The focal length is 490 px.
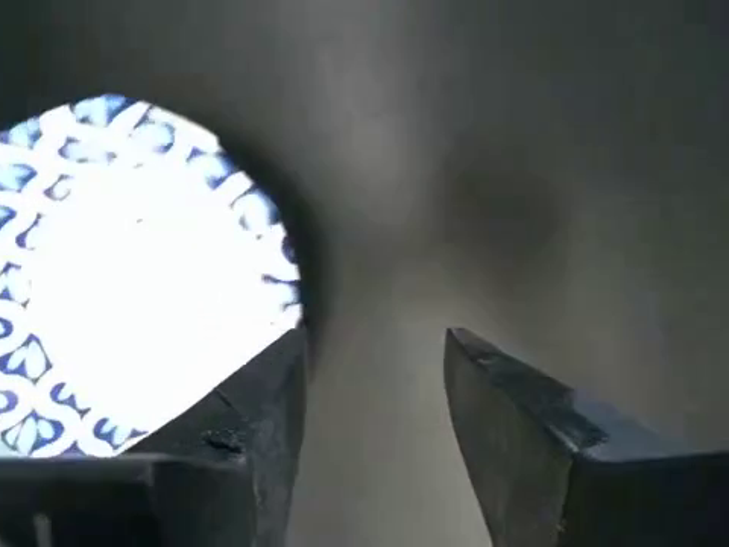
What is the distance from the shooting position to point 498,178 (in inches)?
8.55

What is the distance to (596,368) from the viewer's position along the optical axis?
222mm

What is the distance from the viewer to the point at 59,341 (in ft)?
0.849

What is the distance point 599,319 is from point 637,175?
63 mm

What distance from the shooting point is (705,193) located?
0.204 meters

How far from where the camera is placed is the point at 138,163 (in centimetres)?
22.3

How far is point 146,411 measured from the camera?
0.253 m

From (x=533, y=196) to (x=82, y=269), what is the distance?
0.229 metres

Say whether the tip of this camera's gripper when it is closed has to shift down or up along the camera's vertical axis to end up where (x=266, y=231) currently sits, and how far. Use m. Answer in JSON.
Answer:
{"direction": "up", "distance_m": 0.036}

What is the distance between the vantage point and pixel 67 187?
0.236 meters

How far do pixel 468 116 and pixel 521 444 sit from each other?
17.2 centimetres

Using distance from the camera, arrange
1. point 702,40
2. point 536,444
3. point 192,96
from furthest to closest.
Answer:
point 192,96 > point 702,40 > point 536,444

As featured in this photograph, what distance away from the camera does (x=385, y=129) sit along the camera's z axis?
222 mm

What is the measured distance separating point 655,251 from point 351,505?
0.615 feet

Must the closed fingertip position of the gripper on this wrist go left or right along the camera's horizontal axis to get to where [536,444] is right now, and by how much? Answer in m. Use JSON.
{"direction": "right", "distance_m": 0.019}

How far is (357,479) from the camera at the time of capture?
0.251 metres

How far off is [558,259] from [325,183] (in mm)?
109

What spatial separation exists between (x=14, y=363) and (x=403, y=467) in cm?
20.8

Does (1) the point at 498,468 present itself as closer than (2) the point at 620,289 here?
Yes

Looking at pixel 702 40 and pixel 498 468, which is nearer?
pixel 498 468

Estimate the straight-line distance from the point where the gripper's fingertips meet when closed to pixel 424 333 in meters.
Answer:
0.127

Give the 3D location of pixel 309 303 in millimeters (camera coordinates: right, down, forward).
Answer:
(-28, 15, 241)

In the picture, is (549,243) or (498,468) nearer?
(498,468)

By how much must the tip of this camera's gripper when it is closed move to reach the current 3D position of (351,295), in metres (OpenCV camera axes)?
(-0.011, -0.008, 0.128)

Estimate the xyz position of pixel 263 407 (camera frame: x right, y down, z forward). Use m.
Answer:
(-0.014, 0.019, 0.069)

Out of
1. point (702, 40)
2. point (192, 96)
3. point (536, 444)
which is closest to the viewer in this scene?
point (536, 444)

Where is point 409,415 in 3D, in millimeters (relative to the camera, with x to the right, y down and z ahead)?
(21, 69, 241)
